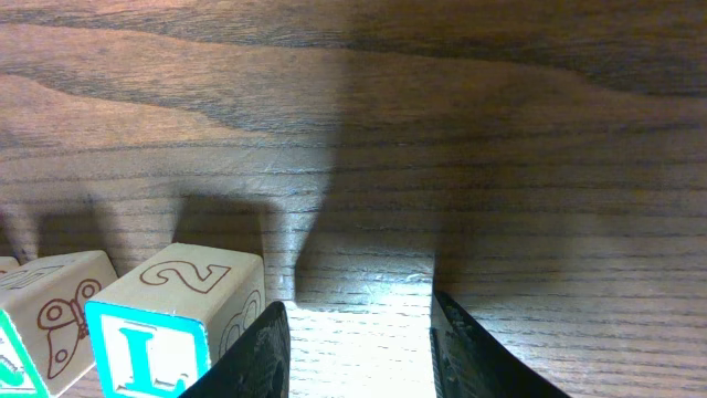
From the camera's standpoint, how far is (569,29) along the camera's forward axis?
0.07 meters

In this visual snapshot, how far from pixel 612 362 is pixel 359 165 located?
3.23 inches

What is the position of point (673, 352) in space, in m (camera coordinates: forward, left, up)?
(0.087, -0.079, -0.038)

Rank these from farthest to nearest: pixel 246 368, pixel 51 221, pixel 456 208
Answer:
pixel 51 221, pixel 456 208, pixel 246 368

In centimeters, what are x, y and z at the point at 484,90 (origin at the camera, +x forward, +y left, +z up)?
(7.8, -2.9, 2.3)

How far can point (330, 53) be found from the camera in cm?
8.2

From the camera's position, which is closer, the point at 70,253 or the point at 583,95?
the point at 583,95

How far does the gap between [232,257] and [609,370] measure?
0.341 feet

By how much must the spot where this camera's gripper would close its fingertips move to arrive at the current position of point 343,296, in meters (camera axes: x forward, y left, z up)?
(0.006, 0.002, 0.007)

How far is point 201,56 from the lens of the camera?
88 mm

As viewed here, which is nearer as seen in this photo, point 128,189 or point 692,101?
point 692,101

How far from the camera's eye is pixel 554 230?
0.275 feet

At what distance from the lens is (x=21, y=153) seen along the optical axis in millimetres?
107

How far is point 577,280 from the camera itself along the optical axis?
0.283ft

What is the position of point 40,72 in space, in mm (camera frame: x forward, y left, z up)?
(98, 85, 34)

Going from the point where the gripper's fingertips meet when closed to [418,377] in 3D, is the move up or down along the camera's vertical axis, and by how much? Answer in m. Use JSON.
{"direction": "down", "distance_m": 0.018}

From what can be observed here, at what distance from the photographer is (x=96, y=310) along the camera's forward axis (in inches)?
3.17

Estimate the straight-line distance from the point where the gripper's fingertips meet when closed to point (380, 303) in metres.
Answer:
0.01

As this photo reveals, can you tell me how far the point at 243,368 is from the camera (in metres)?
0.06

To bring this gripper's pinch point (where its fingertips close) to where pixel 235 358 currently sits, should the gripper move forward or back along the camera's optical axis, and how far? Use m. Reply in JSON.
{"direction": "back", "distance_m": 0.029}

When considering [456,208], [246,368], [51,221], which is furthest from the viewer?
[51,221]

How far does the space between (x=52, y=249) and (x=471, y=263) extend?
0.431ft

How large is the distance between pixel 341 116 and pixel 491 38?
0.119ft

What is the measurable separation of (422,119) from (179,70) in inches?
2.44

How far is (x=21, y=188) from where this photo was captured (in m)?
0.11

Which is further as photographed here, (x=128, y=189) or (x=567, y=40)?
(x=128, y=189)
